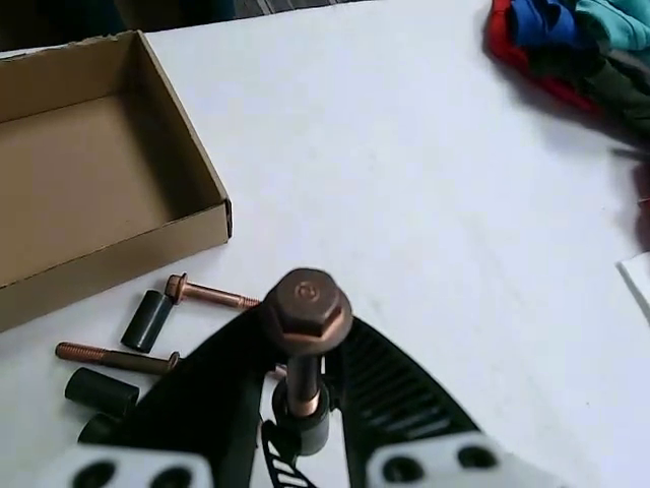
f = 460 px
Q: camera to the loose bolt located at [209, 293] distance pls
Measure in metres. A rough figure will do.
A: It's roughly 0.29 metres from the lens.
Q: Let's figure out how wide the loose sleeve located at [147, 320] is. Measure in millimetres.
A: About 17 millimetres across.
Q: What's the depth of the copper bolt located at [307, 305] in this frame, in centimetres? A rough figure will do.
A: About 11 centimetres from the camera.
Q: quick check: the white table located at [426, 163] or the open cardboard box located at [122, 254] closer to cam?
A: The open cardboard box sits closer.
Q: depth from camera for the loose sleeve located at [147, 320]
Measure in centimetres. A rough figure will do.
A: About 27 centimetres from the camera.
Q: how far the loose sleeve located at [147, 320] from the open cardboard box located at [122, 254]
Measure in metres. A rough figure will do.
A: Close to 0.04 metres.
